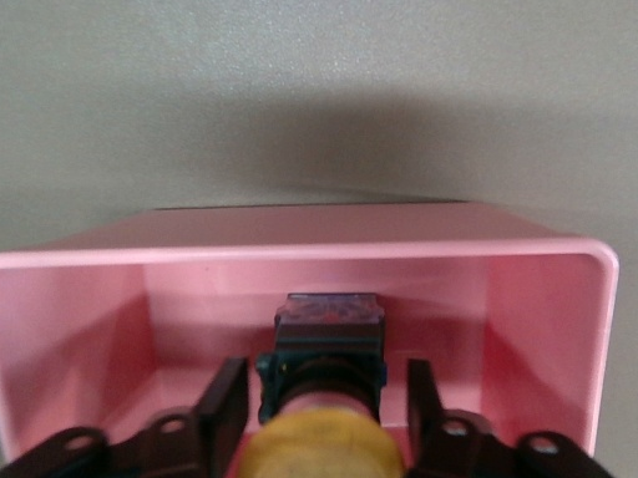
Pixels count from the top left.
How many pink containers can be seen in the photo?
There is one pink container.
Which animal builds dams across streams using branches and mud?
The beaver
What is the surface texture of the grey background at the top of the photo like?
It looks mostly smooth with a fine, slightly speckled grain.
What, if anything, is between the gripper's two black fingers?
An object with a rounded yellow end and a dark, blocky far end is between the fingers.
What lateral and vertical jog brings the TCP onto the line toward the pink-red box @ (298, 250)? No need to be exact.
Needs 0 inches left and 2 inches up to point at the pink-red box @ (298, 250).
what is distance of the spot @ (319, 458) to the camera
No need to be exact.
Looks like 4 inches.
